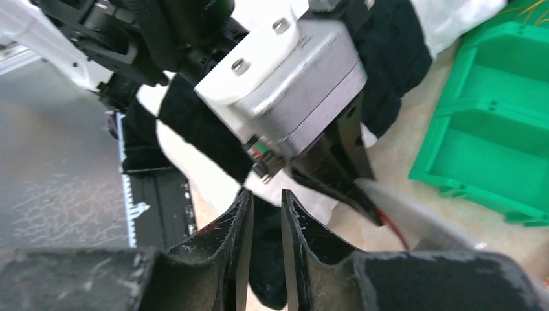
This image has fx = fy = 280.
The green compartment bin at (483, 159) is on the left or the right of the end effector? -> right
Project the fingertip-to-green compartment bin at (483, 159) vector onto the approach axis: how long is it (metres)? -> 0.187
